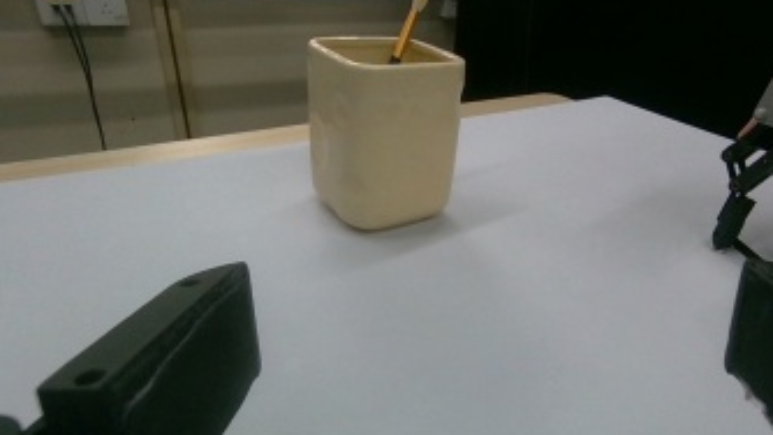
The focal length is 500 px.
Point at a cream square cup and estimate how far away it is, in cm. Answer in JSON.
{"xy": [383, 105], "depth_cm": 28.3}
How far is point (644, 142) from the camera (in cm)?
55.2
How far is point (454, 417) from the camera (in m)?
0.211
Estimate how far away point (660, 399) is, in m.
0.232
